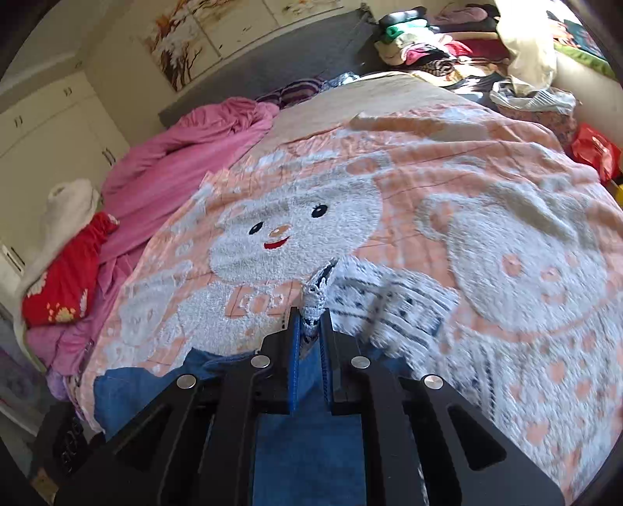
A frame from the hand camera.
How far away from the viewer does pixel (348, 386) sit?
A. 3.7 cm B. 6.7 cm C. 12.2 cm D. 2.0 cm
B
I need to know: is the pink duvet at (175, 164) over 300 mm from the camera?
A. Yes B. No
A
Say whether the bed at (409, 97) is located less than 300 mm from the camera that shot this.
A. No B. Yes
A
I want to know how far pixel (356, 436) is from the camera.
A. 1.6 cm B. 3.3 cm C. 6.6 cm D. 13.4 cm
D
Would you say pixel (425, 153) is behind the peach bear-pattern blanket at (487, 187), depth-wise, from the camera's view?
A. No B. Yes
B
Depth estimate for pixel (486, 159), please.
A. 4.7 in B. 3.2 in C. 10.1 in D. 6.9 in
C
